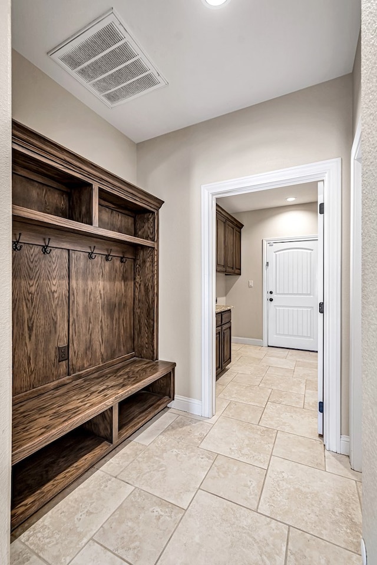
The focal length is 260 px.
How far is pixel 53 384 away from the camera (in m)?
1.94

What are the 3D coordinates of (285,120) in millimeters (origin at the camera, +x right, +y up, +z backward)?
(794, 1317, -2139)

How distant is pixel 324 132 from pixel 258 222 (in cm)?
316

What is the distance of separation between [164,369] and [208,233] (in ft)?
4.35

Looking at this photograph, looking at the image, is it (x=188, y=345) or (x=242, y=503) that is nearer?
(x=242, y=503)

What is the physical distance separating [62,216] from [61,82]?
1.01 m

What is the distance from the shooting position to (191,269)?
254 cm

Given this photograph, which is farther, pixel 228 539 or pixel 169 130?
pixel 169 130

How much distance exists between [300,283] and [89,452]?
166 inches

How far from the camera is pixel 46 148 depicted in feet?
5.28

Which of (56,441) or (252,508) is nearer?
(252,508)

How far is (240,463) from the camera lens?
1814 millimetres

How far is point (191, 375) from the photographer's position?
2.54m

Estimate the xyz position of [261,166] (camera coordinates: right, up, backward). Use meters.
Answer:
(0.62, 0.99, -2.23)

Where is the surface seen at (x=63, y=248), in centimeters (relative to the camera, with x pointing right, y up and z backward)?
(-96, 26, -203)

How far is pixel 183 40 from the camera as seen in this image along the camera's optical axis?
5.49 ft

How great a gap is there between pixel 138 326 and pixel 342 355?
6.11ft

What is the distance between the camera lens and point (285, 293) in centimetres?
491

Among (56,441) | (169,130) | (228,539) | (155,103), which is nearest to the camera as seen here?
(228,539)

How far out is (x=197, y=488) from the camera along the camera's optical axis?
5.25ft

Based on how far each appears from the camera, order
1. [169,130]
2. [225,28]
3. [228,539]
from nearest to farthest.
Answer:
[228,539] → [225,28] → [169,130]

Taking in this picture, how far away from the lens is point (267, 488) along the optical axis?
1608mm

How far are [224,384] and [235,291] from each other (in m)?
2.49
